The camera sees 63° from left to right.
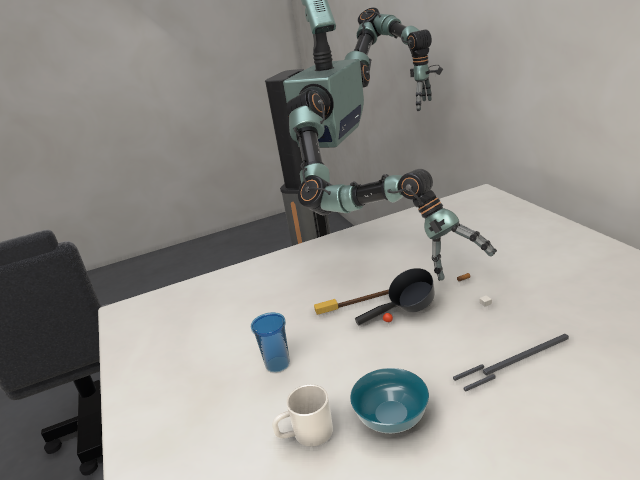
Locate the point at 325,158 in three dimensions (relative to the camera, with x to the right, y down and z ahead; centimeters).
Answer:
(4.2, -62.6, 400.5)

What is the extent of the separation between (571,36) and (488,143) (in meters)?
0.580

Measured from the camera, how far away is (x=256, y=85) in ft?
12.506

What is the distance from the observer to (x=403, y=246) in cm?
162.0

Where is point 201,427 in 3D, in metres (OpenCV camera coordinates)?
(-0.244, 0.385, 1.073)

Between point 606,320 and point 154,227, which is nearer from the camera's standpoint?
point 606,320

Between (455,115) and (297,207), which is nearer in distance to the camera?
(297,207)

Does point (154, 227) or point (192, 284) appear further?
point (154, 227)

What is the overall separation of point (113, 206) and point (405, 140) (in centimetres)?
219.4

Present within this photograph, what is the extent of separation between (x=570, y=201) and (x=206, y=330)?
1.296 meters

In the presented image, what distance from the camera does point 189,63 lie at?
3583 millimetres

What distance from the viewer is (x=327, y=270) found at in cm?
155.9

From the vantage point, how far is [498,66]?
1.935m

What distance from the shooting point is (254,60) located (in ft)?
12.271

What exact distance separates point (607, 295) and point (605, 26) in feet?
2.567

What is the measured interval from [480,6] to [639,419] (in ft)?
5.077

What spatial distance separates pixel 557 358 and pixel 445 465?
0.367m

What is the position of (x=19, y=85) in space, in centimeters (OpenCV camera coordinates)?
(-187.6, -96.5, 325.7)

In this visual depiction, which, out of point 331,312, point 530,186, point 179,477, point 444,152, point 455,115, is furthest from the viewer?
point 444,152

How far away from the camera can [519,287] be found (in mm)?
1339

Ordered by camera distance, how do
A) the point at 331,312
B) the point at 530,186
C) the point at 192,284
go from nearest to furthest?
1. the point at 331,312
2. the point at 192,284
3. the point at 530,186

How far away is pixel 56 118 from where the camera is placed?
3.403 meters

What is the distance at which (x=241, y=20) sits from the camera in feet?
11.832
